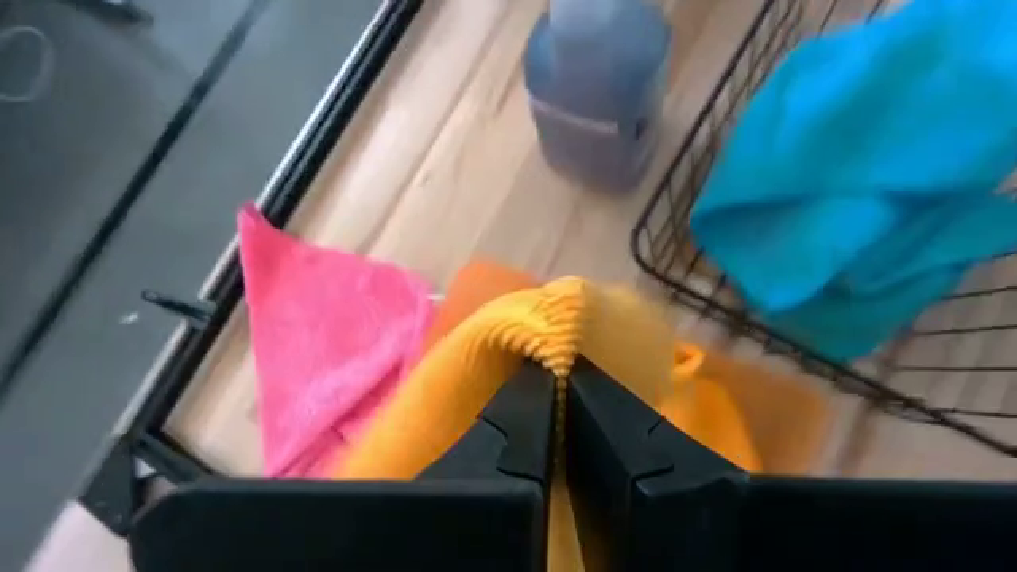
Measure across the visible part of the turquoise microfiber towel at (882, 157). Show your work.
Actual size ~ 17.2 cm
Opposite edges: (803, 45), (963, 273)
Size in the image = sqrt((963 - 803)**2 + (273 - 45)**2) = 279 px
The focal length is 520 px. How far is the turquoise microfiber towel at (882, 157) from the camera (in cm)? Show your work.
Depth = focal length * actual size / size in the image = 520 * 17.2 / 279 = 32.1 cm
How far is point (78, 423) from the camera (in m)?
1.51
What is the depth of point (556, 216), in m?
0.45
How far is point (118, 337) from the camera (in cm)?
157.1
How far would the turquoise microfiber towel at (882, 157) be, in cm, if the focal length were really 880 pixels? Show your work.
Depth = focal length * actual size / size in the image = 880 * 17.2 / 279 = 54.3 cm
